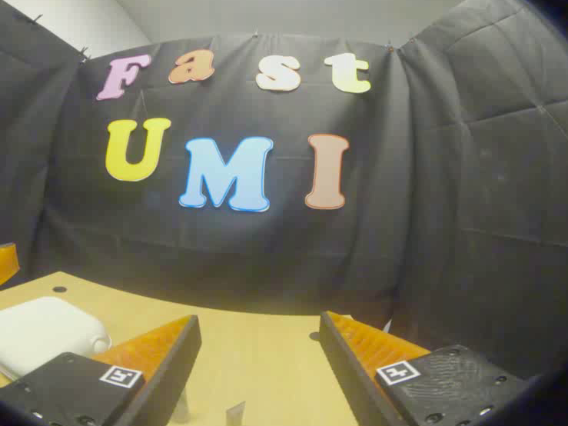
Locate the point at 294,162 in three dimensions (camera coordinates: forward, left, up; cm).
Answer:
(85.7, -4.0, 20.3)

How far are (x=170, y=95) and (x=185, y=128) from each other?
0.219m

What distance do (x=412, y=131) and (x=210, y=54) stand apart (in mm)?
974

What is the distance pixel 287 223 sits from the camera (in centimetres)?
85.0

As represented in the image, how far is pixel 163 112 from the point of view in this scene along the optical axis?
0.848 meters

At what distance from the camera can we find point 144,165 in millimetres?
836

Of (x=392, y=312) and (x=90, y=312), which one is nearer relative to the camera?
(x=90, y=312)

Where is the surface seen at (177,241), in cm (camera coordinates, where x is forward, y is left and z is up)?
(83.3, 38.6, -12.3)

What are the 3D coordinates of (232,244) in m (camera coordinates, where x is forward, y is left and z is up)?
(0.840, 0.179, -0.125)

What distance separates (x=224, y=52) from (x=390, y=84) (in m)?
0.771

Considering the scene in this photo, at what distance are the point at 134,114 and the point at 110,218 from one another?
0.522 m

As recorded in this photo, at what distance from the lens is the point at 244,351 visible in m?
0.512

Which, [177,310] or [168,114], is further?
[168,114]

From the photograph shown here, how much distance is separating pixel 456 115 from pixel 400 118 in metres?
0.263

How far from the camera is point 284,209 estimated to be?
85.0 cm

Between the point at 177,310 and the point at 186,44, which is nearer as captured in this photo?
the point at 177,310

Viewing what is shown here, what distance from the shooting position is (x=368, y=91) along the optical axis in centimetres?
89.1

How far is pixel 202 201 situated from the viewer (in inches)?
33.07

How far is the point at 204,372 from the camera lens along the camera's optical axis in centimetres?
40.5

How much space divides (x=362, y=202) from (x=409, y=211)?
19.7 centimetres

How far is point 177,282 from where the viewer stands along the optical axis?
2.716 feet
